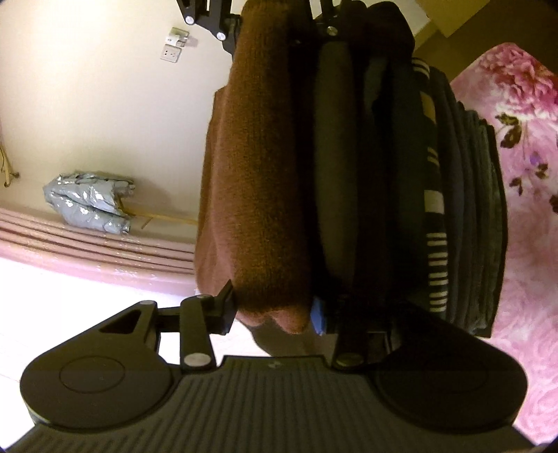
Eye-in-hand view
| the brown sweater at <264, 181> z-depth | 10.5 centimeters |
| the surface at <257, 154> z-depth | 10.6 centimeters |
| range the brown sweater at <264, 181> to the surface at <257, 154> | 1.2 centimeters |
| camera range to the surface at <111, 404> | 3.6 centimeters |
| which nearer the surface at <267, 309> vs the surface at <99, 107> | the surface at <267, 309> |
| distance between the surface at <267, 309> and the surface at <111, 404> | 7.9 centimeters |
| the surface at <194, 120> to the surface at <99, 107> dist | 57.6 centimeters |
